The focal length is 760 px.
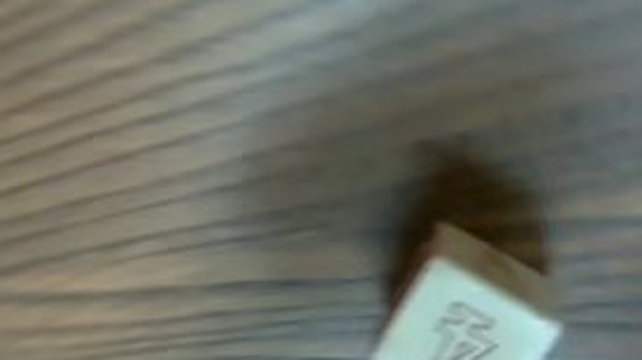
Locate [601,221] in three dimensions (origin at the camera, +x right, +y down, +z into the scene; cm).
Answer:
(6.4, 1.0, 18.2)

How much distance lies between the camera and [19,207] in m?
0.210

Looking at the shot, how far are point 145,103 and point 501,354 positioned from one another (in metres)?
0.108

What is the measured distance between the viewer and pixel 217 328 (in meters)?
0.206

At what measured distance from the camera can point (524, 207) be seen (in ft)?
0.606

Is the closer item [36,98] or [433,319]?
[433,319]

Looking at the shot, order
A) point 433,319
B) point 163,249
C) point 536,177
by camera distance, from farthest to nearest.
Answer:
1. point 163,249
2. point 536,177
3. point 433,319

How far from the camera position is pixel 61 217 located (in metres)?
0.209

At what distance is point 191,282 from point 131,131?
4.4 cm

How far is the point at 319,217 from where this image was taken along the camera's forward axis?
7.66 inches

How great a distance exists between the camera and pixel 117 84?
0.648 feet

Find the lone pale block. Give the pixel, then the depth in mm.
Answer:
[466,337], 162 mm

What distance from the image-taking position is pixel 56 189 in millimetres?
207

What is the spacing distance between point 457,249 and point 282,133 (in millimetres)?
53

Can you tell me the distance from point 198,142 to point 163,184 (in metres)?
0.016

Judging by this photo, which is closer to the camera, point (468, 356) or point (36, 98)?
point (468, 356)

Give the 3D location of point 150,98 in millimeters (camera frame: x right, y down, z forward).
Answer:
(-45, -21, 197)

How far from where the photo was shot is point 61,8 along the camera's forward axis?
19.6 centimetres
